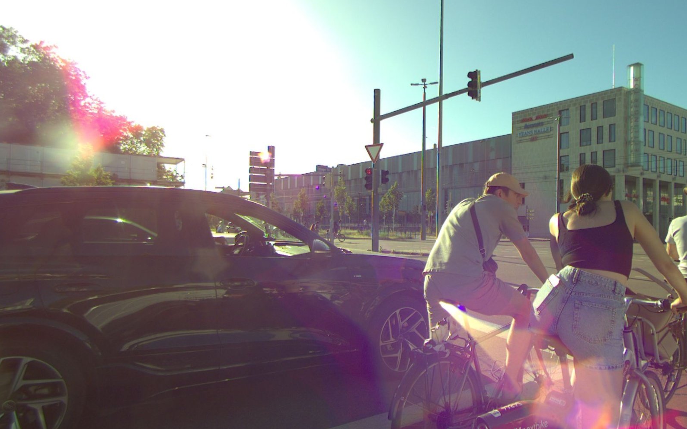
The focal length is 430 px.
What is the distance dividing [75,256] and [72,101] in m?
55.5

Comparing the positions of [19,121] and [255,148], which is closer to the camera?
[255,148]

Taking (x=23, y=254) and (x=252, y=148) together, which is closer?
(x=23, y=254)

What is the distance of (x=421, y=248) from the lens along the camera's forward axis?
2665 millimetres

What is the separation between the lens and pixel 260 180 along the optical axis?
3307cm

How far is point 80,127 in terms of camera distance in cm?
4939

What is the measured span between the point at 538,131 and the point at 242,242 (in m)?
73.8

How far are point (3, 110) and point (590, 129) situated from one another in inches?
2912

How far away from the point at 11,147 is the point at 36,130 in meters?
7.24

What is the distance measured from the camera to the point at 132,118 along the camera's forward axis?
222 feet

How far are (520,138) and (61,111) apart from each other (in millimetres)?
65638

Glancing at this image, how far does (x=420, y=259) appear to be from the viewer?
103 inches

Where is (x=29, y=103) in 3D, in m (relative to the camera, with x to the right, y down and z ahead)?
(-33.50, -11.39, 46.48)

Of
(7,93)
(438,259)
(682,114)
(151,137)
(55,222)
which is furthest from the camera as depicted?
(682,114)

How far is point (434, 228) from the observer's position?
2702mm

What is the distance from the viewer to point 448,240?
2.51 metres

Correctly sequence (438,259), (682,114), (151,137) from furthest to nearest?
(682,114)
(151,137)
(438,259)

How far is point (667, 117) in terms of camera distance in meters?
67.1

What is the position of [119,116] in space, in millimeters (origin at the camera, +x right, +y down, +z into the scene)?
(-34050, -14277, 65758)

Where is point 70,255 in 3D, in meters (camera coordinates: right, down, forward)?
(-1.70, 0.24, 2.71)

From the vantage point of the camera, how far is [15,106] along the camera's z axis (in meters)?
49.5

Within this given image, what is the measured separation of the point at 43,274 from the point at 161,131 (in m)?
70.6

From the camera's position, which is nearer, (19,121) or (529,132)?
(19,121)
